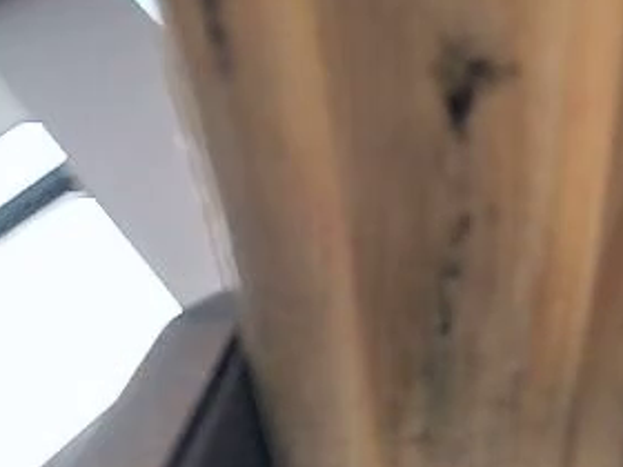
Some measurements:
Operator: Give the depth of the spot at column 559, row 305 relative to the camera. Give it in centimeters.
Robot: 5.9cm.
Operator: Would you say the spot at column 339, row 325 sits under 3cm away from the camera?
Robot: No.
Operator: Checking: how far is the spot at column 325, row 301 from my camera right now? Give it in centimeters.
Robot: 6.3cm.
